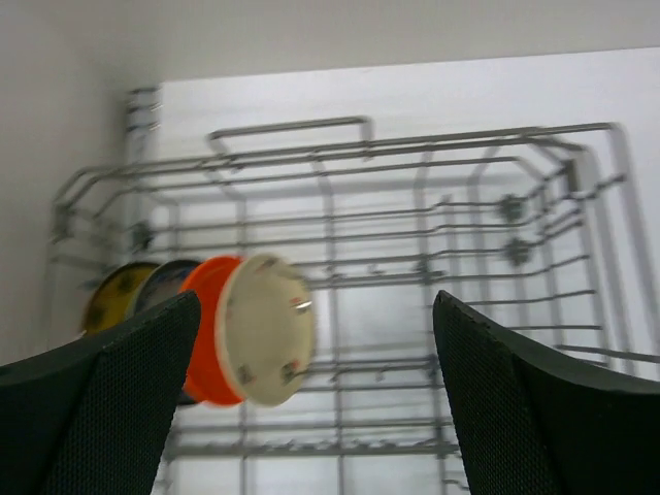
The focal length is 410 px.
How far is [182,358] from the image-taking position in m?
0.130

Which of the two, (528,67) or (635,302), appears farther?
(528,67)

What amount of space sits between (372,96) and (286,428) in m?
0.435

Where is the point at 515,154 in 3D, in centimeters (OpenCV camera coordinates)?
(24.0, -12.6, 52.2)

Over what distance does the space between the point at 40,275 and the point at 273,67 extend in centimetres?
37.9

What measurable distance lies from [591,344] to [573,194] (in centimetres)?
22.2

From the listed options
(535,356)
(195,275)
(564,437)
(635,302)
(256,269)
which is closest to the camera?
(564,437)

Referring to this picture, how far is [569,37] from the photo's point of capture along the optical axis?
1.679 ft

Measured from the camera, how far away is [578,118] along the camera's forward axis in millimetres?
527

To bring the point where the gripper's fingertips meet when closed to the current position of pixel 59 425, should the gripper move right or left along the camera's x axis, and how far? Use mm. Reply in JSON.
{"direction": "left", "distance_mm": 42}

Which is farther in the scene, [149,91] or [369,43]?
[149,91]

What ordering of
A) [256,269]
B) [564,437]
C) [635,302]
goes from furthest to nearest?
[635,302]
[256,269]
[564,437]

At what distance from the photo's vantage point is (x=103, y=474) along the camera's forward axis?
8.5cm

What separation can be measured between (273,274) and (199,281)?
0.080 m

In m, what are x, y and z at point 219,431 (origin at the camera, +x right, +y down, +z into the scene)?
(-0.128, 0.208, 0.463)

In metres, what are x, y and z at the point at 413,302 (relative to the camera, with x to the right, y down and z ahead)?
(0.100, 0.062, 0.490)

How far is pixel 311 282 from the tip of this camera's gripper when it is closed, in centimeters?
35.2

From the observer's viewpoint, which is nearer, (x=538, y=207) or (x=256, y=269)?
(x=256, y=269)

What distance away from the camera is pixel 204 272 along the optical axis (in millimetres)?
390

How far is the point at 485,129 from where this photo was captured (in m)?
0.530

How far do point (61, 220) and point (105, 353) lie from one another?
1.241 feet

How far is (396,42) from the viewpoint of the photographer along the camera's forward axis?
509 millimetres

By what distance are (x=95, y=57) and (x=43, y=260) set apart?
0.272m

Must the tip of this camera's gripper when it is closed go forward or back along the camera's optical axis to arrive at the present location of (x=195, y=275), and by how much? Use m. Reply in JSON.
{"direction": "forward", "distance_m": 0.228}

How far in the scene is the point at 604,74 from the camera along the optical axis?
0.536 m

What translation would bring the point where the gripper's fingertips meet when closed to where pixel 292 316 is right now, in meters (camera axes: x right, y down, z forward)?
(-0.036, 0.055, 0.300)

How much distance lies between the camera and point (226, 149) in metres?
0.541
